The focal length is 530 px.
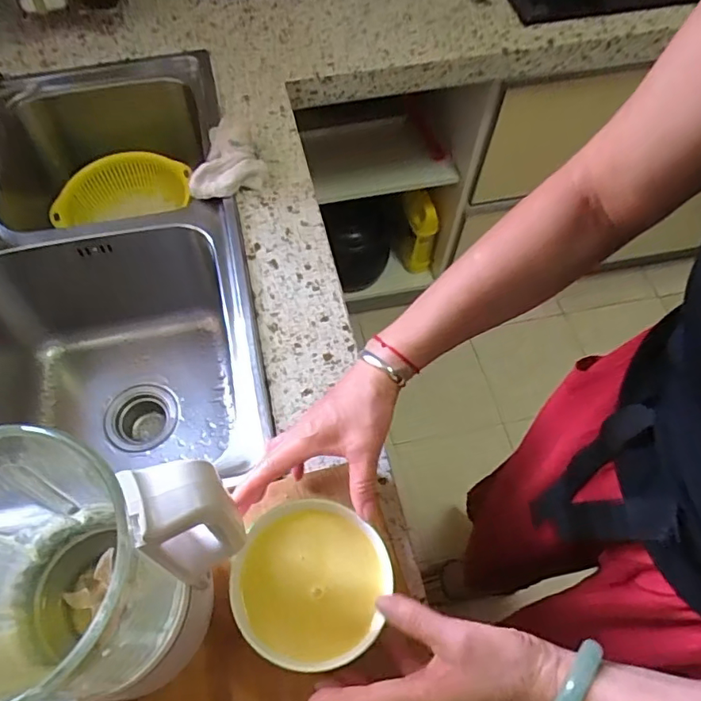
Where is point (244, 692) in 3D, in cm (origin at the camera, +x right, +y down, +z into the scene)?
(-8.6, 27.9, 40.8)

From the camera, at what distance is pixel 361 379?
425 millimetres

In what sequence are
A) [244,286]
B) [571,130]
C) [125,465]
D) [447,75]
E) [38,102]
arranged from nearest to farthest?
[244,286] < [125,465] < [38,102] < [447,75] < [571,130]

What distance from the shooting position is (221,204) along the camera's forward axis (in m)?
0.73

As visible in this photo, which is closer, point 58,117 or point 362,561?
point 362,561

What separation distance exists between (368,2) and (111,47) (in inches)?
17.93

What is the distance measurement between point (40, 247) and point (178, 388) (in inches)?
10.55

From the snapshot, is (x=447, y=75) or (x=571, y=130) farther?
(x=571, y=130)

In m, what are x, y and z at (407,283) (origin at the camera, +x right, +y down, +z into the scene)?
(0.153, -0.178, 1.465)

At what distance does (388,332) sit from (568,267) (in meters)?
0.15

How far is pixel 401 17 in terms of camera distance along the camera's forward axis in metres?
0.97

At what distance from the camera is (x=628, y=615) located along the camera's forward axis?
45.1 cm

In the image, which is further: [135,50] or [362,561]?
[135,50]

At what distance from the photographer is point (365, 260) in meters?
1.39

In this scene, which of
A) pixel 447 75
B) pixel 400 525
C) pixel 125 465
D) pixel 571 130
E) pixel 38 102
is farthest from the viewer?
pixel 571 130

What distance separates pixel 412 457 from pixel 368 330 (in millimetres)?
413

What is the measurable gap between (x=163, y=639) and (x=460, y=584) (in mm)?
959

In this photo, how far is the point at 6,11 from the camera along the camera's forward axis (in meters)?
0.86

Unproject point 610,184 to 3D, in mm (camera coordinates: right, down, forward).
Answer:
(176, -112, 382)

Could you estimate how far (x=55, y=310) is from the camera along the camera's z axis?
30.00 inches

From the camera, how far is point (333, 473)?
0.50 meters

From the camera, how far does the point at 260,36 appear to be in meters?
0.92

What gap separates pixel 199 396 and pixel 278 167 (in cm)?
35.2
